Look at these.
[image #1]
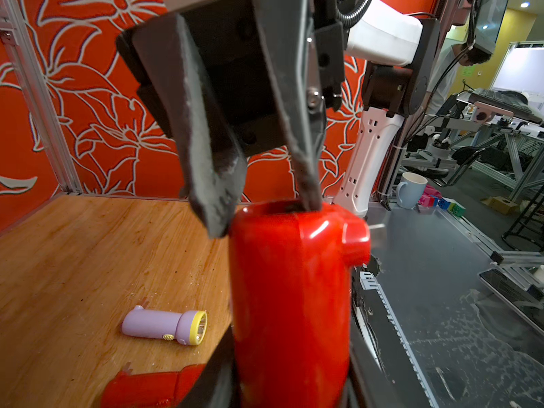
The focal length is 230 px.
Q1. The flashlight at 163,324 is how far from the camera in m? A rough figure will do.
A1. 0.38 metres

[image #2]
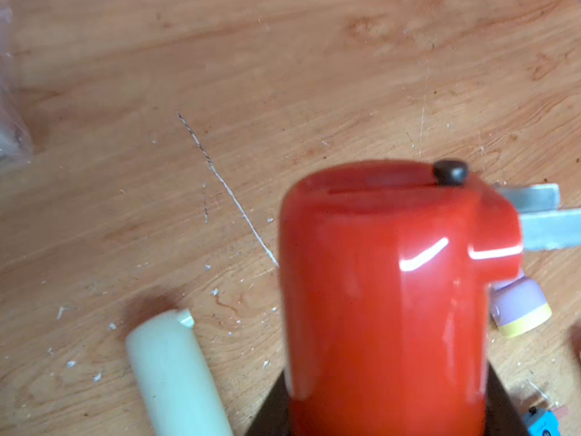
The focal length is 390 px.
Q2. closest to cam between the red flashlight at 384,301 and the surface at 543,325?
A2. The red flashlight at 384,301

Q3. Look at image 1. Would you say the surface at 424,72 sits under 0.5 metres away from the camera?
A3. Yes

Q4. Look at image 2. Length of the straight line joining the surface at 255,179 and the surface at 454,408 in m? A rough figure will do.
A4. 0.30 metres

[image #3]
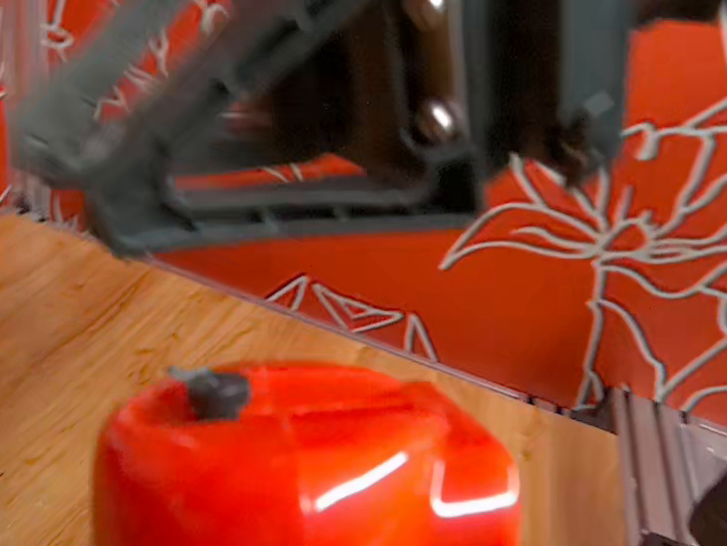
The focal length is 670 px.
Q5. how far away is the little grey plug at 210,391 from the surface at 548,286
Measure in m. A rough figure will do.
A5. 0.71 metres

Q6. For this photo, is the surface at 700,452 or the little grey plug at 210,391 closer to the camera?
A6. The little grey plug at 210,391

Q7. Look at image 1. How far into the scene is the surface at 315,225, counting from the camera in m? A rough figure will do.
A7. 0.06 metres

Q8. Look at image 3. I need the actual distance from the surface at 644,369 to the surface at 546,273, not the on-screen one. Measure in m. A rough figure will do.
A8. 0.15 metres

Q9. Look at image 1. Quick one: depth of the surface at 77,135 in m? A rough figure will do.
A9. 0.71 metres

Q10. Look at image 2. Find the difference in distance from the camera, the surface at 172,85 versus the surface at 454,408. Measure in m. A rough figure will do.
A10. 0.30 metres

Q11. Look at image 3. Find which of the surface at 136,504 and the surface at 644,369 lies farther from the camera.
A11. The surface at 644,369

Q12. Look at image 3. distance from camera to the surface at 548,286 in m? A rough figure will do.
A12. 0.75 metres

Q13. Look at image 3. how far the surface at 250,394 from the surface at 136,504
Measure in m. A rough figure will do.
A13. 0.02 metres

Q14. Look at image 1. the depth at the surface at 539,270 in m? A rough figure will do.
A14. 0.53 metres

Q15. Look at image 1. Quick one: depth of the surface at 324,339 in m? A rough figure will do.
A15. 0.06 metres

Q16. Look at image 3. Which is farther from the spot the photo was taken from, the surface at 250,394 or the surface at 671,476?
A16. The surface at 671,476

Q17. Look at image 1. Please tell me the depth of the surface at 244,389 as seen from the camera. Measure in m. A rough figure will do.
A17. 0.07 metres

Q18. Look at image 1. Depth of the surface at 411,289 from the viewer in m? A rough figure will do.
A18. 0.50 metres

